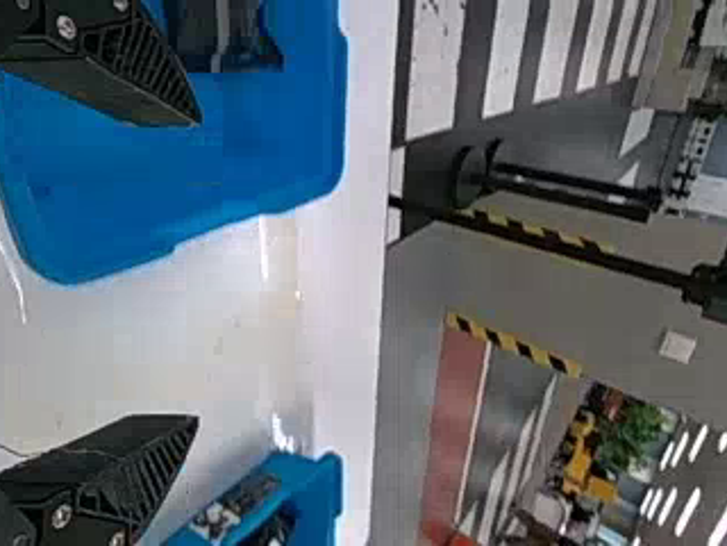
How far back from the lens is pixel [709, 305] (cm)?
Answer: Around 143.4 cm
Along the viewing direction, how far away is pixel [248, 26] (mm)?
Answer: Around 332 mm
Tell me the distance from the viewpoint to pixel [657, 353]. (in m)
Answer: Around 2.229 m
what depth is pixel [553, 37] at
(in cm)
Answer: Around 297.5 cm
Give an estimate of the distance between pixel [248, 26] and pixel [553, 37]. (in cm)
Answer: Around 319.4 cm
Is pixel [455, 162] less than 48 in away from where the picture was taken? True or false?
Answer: False
